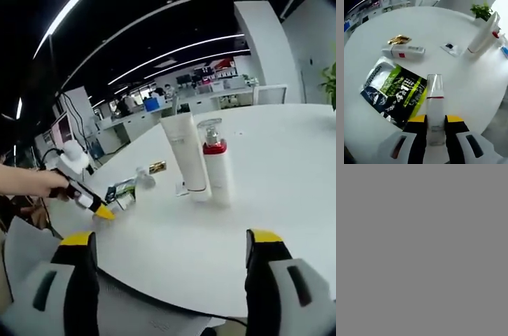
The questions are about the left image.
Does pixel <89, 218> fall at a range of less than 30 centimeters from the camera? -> no
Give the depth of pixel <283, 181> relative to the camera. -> about 26.2 centimeters
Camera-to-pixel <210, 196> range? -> about 31.6 centimeters
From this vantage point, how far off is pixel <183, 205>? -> about 32.3 centimeters
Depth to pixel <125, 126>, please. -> about 308.1 centimeters
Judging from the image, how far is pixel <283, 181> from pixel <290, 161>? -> about 9.4 centimeters
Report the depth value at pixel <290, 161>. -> about 30.0 centimeters
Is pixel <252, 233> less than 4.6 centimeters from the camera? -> no
